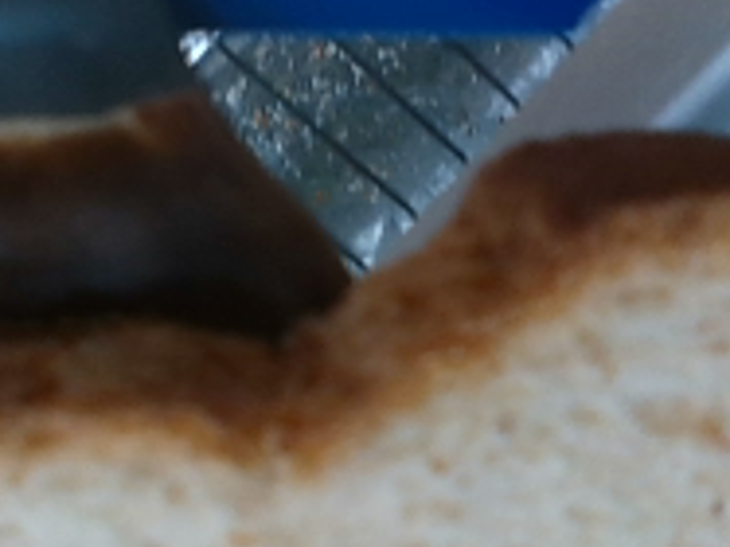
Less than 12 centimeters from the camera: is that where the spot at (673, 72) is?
no
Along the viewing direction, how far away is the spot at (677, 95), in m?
Around 0.169 meters.
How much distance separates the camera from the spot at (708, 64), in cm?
The camera is 16.8 centimeters from the spot at (708, 64).
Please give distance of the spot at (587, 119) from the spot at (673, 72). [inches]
approx 0.5 inches
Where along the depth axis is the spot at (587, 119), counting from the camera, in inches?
Estimated at 6.8 inches.
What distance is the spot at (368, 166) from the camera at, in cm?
It's 32.0 centimeters away.
